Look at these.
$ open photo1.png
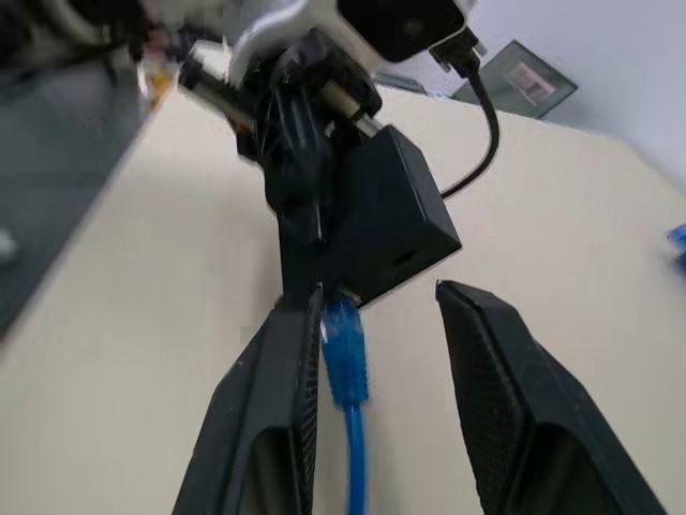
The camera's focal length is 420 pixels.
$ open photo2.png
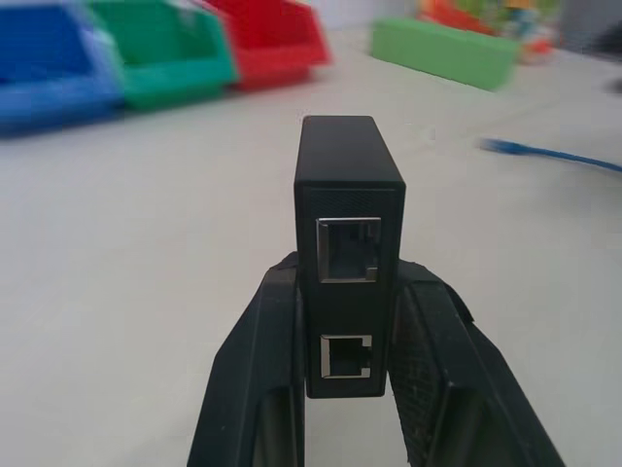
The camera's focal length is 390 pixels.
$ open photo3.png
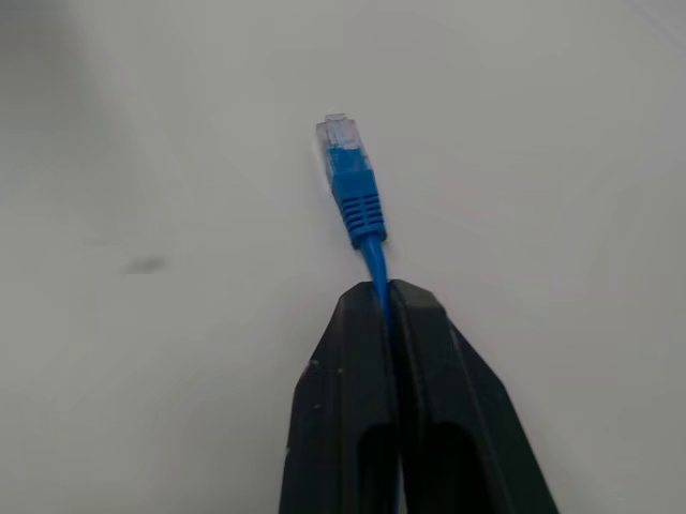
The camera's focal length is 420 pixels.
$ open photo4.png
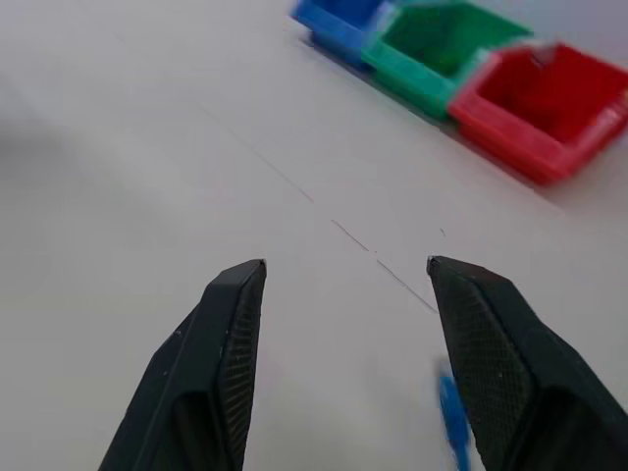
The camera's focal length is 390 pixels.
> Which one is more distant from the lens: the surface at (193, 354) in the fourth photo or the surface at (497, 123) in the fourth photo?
the surface at (497, 123) in the fourth photo
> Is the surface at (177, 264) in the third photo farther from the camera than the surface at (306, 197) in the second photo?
yep
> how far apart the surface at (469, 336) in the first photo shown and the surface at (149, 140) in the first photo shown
374 millimetres
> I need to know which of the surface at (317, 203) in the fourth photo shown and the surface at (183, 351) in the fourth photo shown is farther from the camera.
the surface at (317, 203) in the fourth photo shown
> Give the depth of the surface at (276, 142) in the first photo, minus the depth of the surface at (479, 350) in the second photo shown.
90 millimetres
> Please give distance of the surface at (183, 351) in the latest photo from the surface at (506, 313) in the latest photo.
57 millimetres
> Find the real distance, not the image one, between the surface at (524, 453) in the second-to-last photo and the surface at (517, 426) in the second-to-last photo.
4 millimetres
